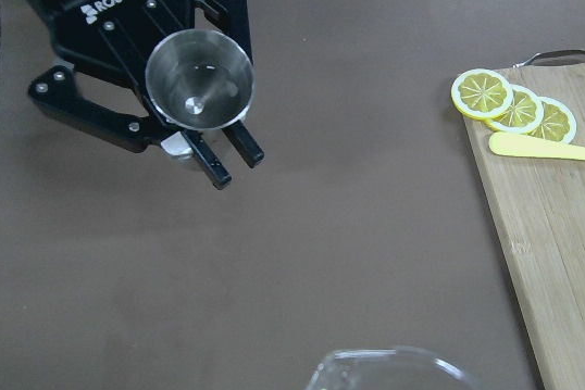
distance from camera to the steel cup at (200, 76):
25.6 cm
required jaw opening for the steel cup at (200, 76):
5.0 cm
